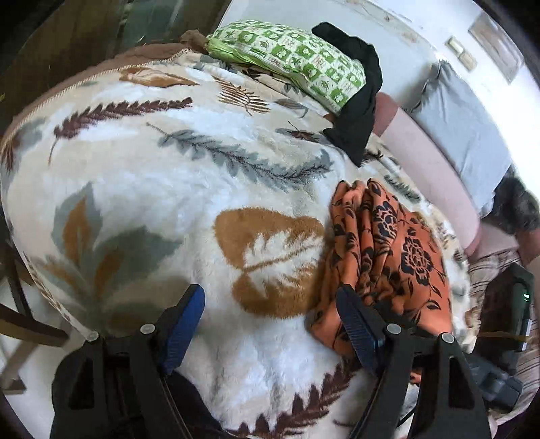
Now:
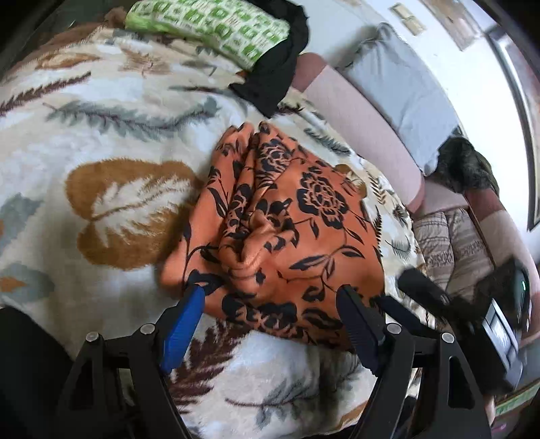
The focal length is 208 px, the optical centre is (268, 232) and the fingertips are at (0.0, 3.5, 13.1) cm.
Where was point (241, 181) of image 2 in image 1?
[365, 243]
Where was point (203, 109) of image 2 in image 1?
[321, 163]
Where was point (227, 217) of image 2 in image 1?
[362, 278]
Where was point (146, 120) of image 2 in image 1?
[269, 166]
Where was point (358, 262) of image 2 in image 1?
[436, 313]
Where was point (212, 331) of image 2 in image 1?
[340, 367]
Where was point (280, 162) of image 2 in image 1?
[392, 228]
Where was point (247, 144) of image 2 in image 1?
[360, 202]
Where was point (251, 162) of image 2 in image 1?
[368, 223]
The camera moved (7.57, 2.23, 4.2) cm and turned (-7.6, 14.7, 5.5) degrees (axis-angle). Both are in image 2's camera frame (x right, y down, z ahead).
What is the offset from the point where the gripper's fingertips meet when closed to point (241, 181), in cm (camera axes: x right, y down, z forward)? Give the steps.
In image 1: (365, 243)
Lens distortion: too large to triangulate
Depth by eye ≈ 18.8 cm
Right of the camera ≈ -2.6 cm
Down from the camera ≈ -4.8 cm
Offset = (right, down, depth) − fingertips = (-2.6, -4.8, 18.8) − (0.0, 3.5, 13.1) = (-2.6, -8.3, 5.7) cm
Is that point where the fingertips would close? no
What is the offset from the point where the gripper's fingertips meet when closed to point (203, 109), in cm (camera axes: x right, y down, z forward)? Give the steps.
In image 1: (321, 163)
Lens distortion: too large to triangulate
Depth by eye ≈ 22.2 cm
Right of the camera ≈ -8.4 cm
Down from the camera ≈ -15.7 cm
Offset = (right, down, depth) − fingertips = (-8.4, -15.7, 22.2) − (0.0, 3.5, 13.1) = (-8.4, -19.2, 9.1) cm
Is that point where the fingertips would close? no
